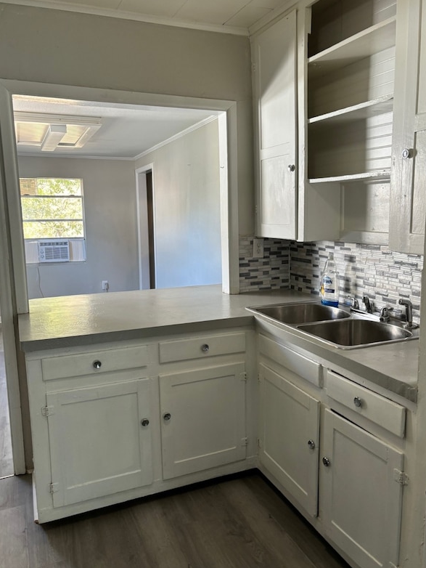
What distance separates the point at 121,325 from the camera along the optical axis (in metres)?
2.14

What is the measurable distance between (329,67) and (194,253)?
2.75 meters

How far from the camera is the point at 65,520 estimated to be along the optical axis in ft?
7.00

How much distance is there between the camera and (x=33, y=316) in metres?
2.37

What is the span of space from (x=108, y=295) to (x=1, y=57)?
138 centimetres

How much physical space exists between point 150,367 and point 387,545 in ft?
3.80

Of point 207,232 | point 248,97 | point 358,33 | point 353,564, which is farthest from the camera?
point 207,232

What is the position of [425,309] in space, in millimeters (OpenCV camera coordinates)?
(570, 67, 1253)

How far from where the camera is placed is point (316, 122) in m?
2.29

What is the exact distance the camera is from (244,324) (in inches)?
91.0

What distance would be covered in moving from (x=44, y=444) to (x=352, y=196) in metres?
1.85

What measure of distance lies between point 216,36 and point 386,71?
1026mm

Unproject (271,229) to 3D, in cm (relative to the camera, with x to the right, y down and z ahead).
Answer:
(33, -31, 265)

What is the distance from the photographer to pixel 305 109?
230 cm

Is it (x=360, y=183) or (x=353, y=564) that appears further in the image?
(x=360, y=183)

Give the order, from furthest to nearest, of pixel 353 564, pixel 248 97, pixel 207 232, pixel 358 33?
pixel 207 232, pixel 248 97, pixel 358 33, pixel 353 564

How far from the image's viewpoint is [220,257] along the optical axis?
428 cm

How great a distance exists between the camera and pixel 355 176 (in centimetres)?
202

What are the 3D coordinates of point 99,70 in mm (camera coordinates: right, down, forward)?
(-582, -1088, 2396)

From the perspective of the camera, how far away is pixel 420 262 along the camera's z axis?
6.50 ft

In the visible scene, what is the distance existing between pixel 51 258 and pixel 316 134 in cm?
511

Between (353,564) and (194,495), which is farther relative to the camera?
(194,495)

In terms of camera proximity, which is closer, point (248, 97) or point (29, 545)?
point (29, 545)
